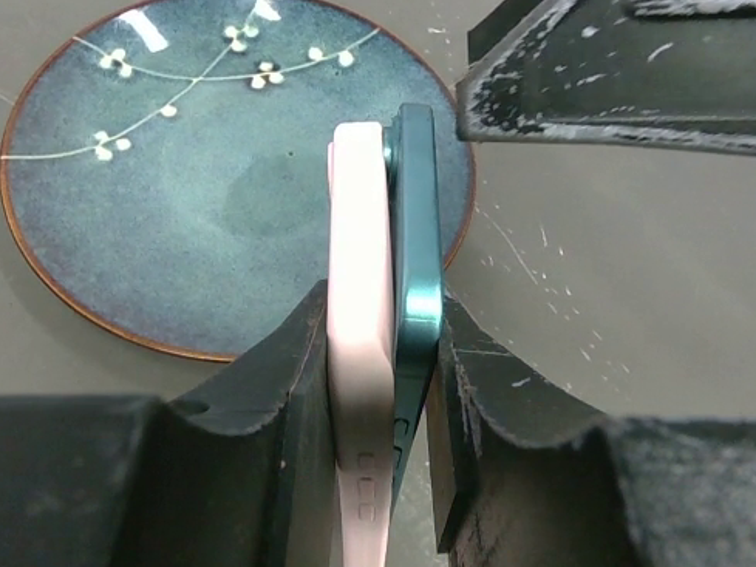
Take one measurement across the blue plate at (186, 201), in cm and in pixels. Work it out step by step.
True size ≈ 20.9 cm
Opposite edges: (24, 252), (430, 69)
Apparent size = sqrt((430 - 24)^2 + (252 - 69)^2) = 445 px
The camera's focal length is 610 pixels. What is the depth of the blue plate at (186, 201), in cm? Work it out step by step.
Distance = focal length * true size / apparent size = 610 * 20.9 / 445 = 28.6 cm
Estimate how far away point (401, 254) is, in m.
0.110
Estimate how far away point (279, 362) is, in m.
0.093
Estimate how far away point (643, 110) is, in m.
0.106
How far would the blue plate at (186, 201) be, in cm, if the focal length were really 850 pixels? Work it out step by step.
Distance = focal length * true size / apparent size = 850 * 20.9 / 445 = 39.9 cm
